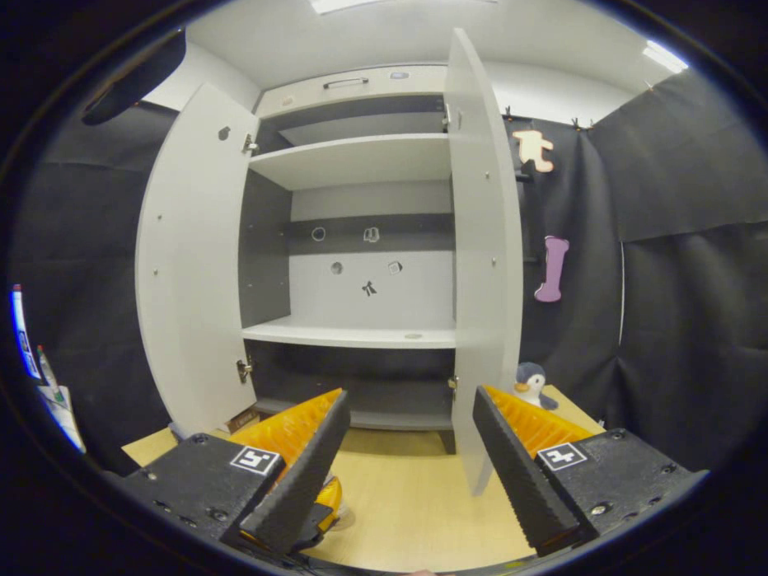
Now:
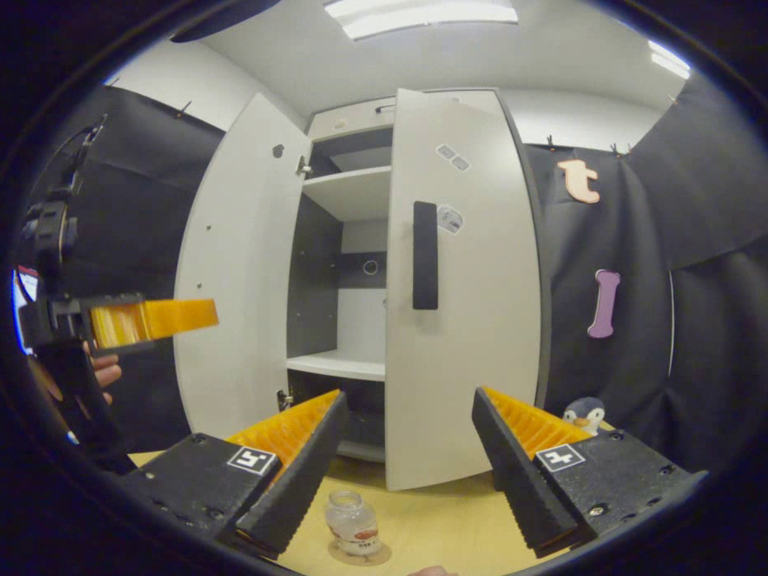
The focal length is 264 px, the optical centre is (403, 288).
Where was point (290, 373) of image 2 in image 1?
[247, 343]
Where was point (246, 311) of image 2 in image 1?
[201, 289]
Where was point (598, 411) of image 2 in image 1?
[538, 377]
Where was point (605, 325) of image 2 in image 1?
[552, 289]
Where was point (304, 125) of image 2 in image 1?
[253, 103]
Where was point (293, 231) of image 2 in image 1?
[241, 207]
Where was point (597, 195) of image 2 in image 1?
[550, 165]
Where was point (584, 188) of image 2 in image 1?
[538, 157]
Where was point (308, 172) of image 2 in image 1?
[255, 149]
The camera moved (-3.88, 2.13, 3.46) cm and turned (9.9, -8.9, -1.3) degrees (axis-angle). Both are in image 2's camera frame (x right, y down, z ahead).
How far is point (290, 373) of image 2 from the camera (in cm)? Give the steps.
Same point in image 1: (247, 343)
Lens distortion: too large to triangulate
Depth by eye ≈ 54.3 cm
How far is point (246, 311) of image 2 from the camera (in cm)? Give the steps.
Same point in image 1: (201, 289)
Lens distortion: too large to triangulate
Depth by eye ≈ 41.7 cm
